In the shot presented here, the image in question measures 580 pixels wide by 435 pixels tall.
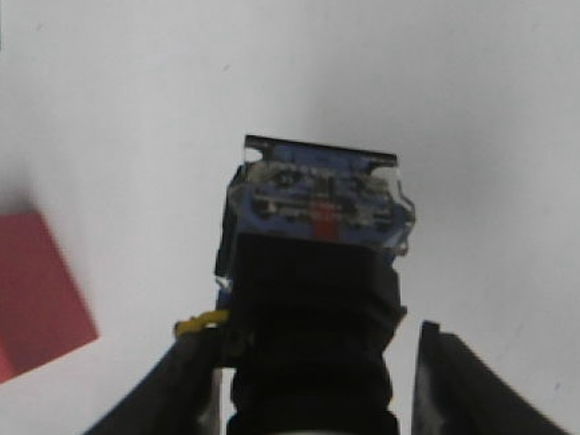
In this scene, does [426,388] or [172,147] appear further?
[172,147]

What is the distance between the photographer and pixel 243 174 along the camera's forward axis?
125 millimetres

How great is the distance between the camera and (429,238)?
24.6cm

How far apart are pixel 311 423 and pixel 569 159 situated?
0.176 m

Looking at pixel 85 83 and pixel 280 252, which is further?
pixel 85 83

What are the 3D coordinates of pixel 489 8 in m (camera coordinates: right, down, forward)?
(0.072, -0.075, 0.236)

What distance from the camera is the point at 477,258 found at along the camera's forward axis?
24.3 centimetres

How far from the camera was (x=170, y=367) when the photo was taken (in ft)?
0.343

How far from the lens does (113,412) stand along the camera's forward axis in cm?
9.0

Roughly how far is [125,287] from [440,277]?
128mm

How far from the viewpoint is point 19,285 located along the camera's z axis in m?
0.248

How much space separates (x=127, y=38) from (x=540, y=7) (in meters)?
0.157

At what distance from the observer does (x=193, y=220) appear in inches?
10.50

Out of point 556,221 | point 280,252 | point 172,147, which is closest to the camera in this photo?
point 280,252

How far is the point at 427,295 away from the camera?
24.8cm

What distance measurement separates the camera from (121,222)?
274 mm

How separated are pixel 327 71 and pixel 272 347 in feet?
0.537

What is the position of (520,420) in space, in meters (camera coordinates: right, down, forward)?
(0.030, 0.027, 0.084)

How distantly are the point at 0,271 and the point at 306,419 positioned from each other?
18.1 centimetres

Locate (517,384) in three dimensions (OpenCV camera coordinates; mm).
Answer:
(85, 63, 243)

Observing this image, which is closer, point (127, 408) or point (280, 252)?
point (127, 408)

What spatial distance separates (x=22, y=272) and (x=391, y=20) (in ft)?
0.549

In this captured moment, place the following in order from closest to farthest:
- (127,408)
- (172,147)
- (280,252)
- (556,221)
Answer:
(127,408), (280,252), (556,221), (172,147)
